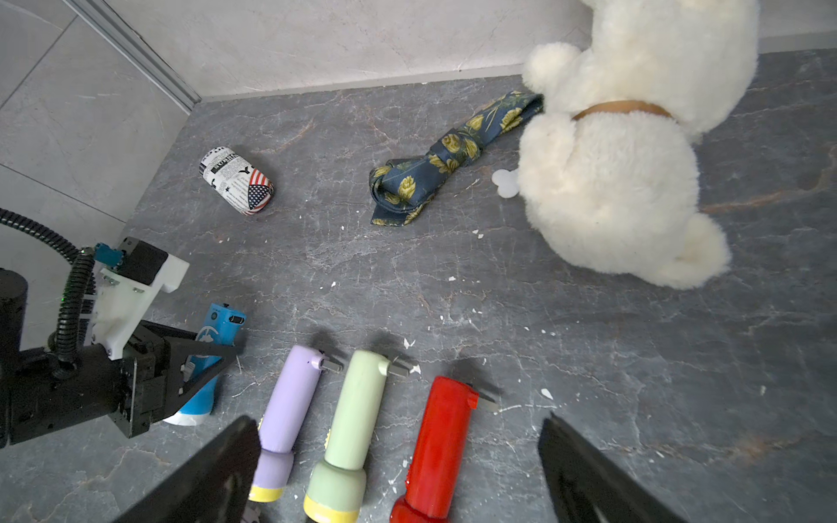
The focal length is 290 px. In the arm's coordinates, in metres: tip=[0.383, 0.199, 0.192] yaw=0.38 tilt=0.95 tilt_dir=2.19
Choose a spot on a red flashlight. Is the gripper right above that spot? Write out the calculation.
Red flashlight: pixel (423, 505)
Going straight down, the gripper lands at: (463, 420)
Gap right in the image: about -0.031 m
Gap up in the image: about -0.050 m
Image right, in the arm's axes = (cos(yaw), sin(yaw)) = (cos(0.38), sin(0.38)) = (0.929, 0.371)
Image up, in the arm's axes = (-sin(yaw), cos(yaw)) = (-0.371, 0.929)
Move = gap right * image right + gap up * image up = -0.031 * (0.929, 0.371) + (-0.050) * (-0.371, 0.929) = (-0.010, -0.058) m
Goal = tip + move = (0.383, 0.199) + (-0.010, -0.058) = (0.373, 0.141) m
Length of the move = sqrt((-0.010)^2 + (-0.058)^2) = 0.059 m
Lined up (within 0.02 m)? 0.059 >= 0.02, so no
